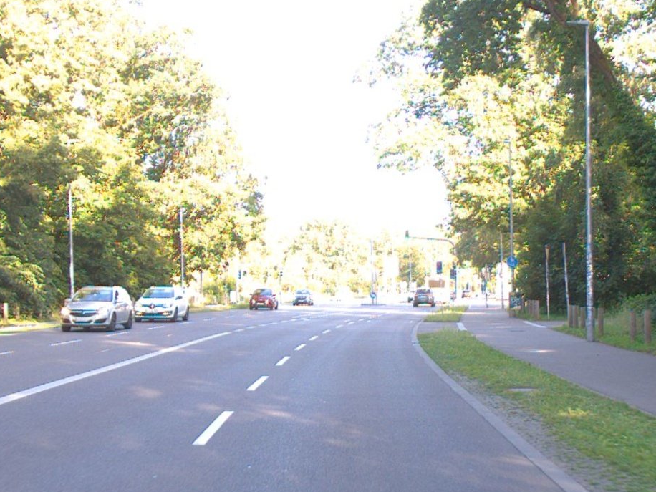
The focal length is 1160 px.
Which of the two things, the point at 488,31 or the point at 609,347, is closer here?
the point at 609,347

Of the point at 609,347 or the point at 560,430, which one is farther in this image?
the point at 609,347

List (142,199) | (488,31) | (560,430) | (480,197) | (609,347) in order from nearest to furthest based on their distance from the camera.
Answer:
(560,430)
(609,347)
(488,31)
(480,197)
(142,199)

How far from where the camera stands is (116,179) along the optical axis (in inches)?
2719

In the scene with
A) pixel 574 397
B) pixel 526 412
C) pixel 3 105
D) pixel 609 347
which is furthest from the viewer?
pixel 3 105

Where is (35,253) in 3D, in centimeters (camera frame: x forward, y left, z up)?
(5486, 1379, -37)

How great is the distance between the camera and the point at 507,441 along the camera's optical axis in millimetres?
11556

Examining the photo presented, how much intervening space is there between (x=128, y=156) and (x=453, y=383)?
5865 centimetres

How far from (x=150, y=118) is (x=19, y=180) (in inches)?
1150

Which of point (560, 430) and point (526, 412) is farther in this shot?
point (526, 412)

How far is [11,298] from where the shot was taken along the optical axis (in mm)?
50657

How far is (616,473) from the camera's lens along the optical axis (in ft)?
31.4

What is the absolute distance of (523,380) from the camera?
18512 millimetres

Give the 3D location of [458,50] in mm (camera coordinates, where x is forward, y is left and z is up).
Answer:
(34525, -3886, 5538)

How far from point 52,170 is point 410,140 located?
26859mm

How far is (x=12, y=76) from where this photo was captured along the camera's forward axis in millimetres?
50411

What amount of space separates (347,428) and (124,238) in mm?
64960

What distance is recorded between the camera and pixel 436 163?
74.4 m

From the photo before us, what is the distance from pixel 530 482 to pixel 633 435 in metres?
2.71

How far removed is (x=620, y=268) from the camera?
51.7 meters

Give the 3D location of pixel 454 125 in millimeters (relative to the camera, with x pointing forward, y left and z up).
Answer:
(78760, -8632, 7802)

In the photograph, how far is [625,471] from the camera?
9.69 m

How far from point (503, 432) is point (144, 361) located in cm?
1253
